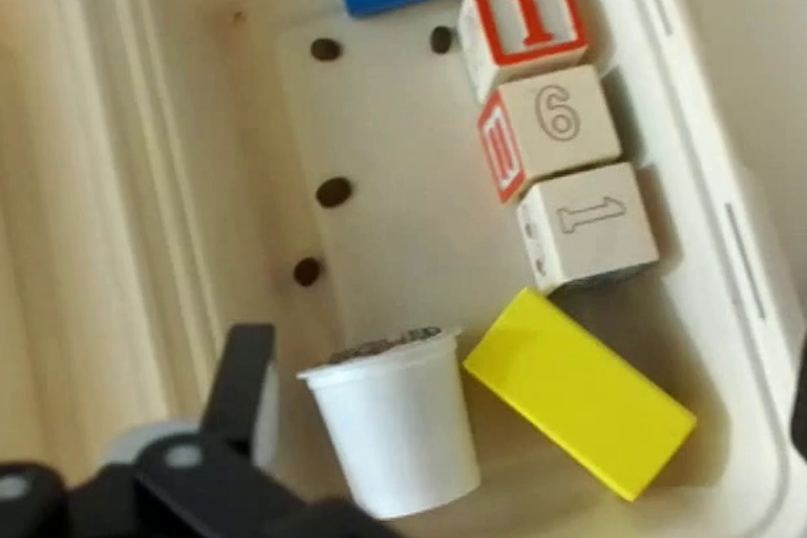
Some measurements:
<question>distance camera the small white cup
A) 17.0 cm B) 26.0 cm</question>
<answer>B</answer>
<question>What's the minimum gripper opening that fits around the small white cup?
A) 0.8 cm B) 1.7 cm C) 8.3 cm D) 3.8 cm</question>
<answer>D</answer>
